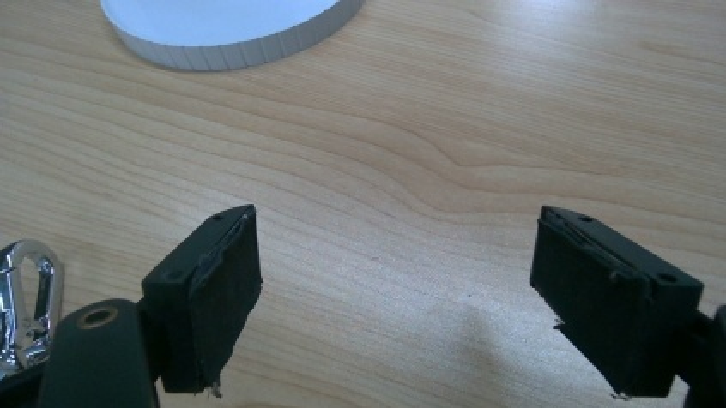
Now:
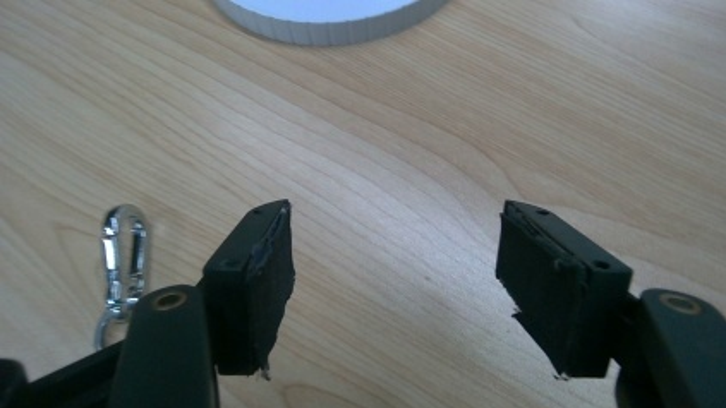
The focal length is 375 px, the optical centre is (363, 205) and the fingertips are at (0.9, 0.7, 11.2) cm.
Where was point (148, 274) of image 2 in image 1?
[59, 317]
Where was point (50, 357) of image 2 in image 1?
out of view
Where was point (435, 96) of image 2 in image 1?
[355, 92]
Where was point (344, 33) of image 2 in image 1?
[258, 52]
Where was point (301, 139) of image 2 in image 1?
[226, 152]
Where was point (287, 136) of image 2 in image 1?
[211, 151]
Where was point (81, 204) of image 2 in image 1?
out of view
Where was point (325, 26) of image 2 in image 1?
[237, 47]
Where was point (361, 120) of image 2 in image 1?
[285, 125]
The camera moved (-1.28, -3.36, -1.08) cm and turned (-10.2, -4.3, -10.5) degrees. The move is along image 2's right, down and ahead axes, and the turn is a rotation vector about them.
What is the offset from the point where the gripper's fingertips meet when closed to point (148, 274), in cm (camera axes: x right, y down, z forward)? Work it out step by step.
In image 1: (59, 317)
Lens distortion: small
Corrected for the turn = (59, 317) rotated by (10.2, 4.3, 10.5) degrees = (101, 194)
Shift in y = 194 − 274 = -80 px
Pixels from centre = 194 − 205 = -11 px
Depth = (focal length × move down − pixels from centre × move ahead) ÷ shift = (375 × (-3.36) − (-11) × (-1.08)) ÷ (-80) = (-1260 − 11.88) ÷ (-80) = -1271.88 ÷ (-80) = 15.9 cm
Right of the camera = (x − centre x) × depth ÷ focal length = (148 − 363) × 15.9 ÷ 375 = -9.1 cm
Down from the camera = (y − centre y) × depth ÷ focal length = (274 − 205) × 15.9 ÷ 375 = 2.9 cm
From the fingertips = (right, down, depth) − fingertips = (-9.1, 2.9, 15.9) − (0.9, 0.7, 11.2) = (-10.0, 2.2, 4.7) cm
Between the fingers? no
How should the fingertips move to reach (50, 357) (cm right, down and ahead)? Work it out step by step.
In image 1: out of view, so can't triangulate
Depth ≈ 15.0 cm
Right of the camera ≈ -12.7 cm
Down from the camera ≈ 6.2 cm
From the fingertips = (right, down, depth) − fingertips = (-12.7, 6.2, 15.0) − (0.9, 0.7, 11.2) = (-13.6, 5.5, 3.8) cm
Between the fingers? no
